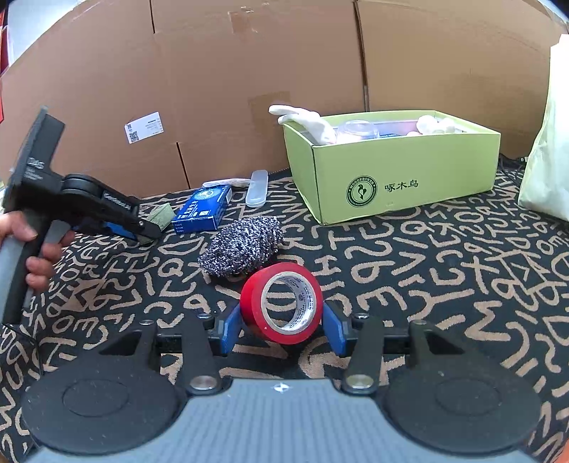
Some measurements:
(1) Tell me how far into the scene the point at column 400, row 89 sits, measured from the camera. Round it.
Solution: 0.36 meters.
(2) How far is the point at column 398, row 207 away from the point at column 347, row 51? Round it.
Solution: 0.28 meters.
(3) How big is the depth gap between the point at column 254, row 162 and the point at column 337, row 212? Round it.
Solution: 0.18 meters.
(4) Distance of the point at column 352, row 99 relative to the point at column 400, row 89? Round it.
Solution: 0.09 meters.
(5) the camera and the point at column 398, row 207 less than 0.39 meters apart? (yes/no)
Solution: Yes.
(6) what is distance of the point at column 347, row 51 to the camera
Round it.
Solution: 0.34 meters.
